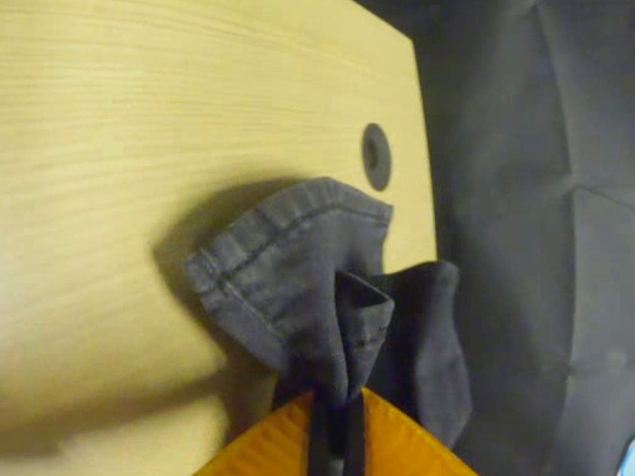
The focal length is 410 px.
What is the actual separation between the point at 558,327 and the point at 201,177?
0.664 m

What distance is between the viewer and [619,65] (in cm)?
49.3

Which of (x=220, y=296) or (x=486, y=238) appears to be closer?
(x=220, y=296)

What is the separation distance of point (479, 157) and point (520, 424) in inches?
23.73

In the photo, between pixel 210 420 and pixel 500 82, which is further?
pixel 500 82

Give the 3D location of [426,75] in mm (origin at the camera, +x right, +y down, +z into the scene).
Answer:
(205, -351, 676)

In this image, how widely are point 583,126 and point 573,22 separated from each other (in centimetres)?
24.1

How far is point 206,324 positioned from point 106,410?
0.072 m

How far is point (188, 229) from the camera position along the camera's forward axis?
187 millimetres

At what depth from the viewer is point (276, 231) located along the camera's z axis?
178 mm

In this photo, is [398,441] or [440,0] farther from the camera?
[440,0]

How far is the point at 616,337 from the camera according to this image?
540 mm

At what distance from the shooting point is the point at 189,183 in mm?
189

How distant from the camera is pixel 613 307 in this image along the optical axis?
54.4cm

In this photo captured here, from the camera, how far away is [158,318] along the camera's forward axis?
0.171 meters

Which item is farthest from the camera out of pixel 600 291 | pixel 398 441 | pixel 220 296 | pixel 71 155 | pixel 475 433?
pixel 475 433

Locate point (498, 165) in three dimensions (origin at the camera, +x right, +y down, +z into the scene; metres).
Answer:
(0.312, -0.141, 0.625)

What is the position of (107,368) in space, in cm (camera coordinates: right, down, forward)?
(-9.1, 6.4, 14.6)

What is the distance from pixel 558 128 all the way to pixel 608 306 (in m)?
0.365

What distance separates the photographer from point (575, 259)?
0.574 m

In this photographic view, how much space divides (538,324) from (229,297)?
0.632m

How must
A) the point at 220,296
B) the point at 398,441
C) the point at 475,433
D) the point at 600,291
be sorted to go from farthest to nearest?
the point at 475,433
the point at 600,291
the point at 220,296
the point at 398,441

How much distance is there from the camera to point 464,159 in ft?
2.139
